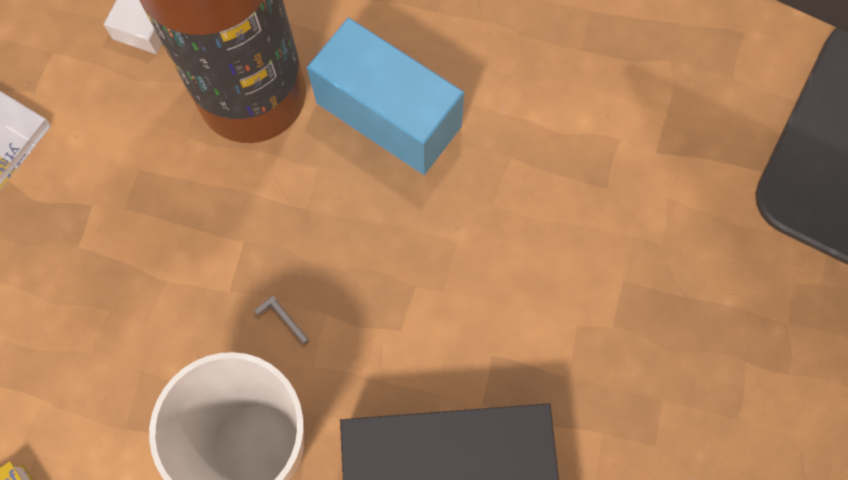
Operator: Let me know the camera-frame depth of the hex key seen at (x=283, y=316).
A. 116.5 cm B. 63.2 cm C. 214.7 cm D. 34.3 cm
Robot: B
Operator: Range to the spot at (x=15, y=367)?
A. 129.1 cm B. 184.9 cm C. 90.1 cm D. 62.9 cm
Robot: D
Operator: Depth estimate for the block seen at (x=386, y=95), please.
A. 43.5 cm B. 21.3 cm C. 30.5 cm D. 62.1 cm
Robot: D
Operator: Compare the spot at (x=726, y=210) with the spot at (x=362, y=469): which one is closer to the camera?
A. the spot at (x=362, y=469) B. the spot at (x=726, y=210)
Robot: A
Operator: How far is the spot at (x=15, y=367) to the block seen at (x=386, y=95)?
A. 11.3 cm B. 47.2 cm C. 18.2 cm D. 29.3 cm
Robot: D
